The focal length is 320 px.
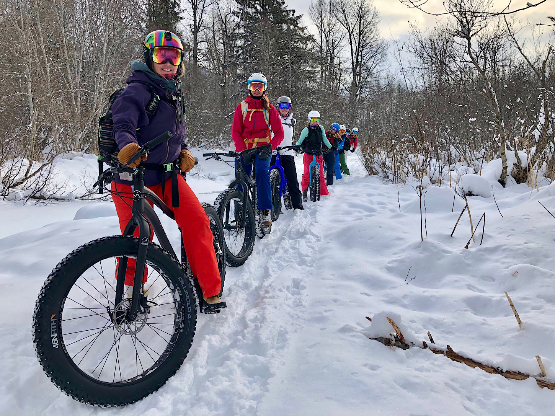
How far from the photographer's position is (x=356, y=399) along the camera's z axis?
146 centimetres

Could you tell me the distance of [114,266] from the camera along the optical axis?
2566mm

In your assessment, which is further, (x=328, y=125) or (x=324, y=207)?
(x=328, y=125)

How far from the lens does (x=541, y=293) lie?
7.00ft

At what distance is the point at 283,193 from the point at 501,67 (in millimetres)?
5230

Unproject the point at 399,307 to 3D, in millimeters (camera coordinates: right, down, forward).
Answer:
(861, 706, 2279)

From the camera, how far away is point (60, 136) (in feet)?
30.3

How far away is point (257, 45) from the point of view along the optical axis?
66.0 feet

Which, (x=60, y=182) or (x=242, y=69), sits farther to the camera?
(x=242, y=69)

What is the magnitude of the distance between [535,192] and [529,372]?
144 inches

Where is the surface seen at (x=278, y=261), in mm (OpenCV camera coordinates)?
(10, 582, 3482)

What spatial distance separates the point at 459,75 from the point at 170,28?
66.1 feet

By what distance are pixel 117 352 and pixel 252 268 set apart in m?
1.64

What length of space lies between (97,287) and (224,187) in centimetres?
697

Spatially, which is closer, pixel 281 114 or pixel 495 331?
pixel 495 331

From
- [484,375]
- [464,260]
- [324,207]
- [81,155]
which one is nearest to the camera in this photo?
[484,375]

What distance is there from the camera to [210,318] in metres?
2.33

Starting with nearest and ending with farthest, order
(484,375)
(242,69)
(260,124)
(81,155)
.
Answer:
(484,375), (260,124), (81,155), (242,69)

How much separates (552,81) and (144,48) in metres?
5.64

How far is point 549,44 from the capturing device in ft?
13.6

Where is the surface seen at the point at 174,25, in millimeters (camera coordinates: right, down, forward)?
(-7057, -12464, 22078)

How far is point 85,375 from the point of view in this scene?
1437mm

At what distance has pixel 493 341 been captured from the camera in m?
1.81
